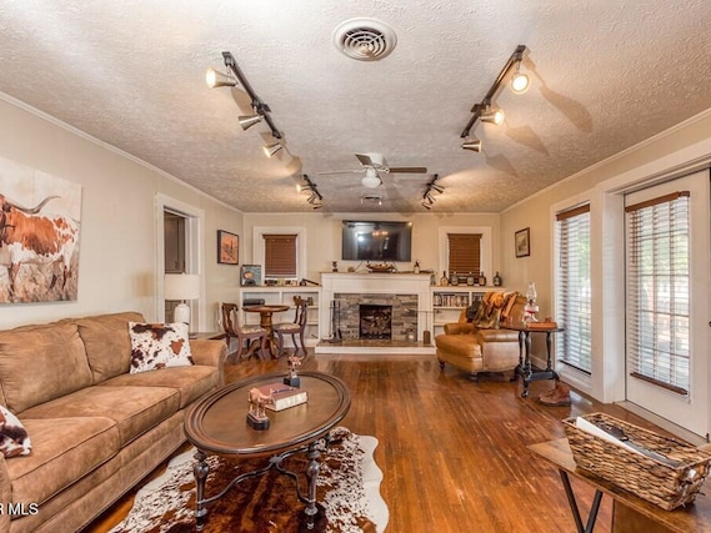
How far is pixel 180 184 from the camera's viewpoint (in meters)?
4.59

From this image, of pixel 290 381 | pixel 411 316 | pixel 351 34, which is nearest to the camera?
pixel 351 34

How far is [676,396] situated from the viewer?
2851 mm

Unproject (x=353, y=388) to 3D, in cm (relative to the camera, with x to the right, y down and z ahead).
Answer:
(-2, 138, 404)

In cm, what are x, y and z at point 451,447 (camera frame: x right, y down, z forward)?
(71, 133, 259)

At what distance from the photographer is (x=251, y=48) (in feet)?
6.13

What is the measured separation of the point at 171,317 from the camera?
5.41 metres

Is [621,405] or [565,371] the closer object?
[621,405]

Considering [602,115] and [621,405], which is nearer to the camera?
[602,115]

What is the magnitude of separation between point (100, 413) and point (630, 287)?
439 centimetres

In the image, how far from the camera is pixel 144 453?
2.17 m

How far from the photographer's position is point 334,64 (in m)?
1.99

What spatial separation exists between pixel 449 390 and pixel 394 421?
1151mm

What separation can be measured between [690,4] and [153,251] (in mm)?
4551

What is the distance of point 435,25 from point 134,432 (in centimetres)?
266

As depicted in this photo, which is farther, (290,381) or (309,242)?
(309,242)

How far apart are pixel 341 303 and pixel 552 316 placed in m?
3.49

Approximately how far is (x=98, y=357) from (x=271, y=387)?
1.42 m

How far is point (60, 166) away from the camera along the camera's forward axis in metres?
2.90

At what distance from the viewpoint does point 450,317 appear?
6.54 meters

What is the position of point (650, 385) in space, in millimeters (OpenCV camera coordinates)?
(2690, 1081, 3138)

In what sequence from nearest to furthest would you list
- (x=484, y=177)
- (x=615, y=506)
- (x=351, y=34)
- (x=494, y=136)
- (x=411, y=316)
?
(x=615, y=506) < (x=351, y=34) < (x=494, y=136) < (x=484, y=177) < (x=411, y=316)

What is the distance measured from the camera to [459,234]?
6556 millimetres
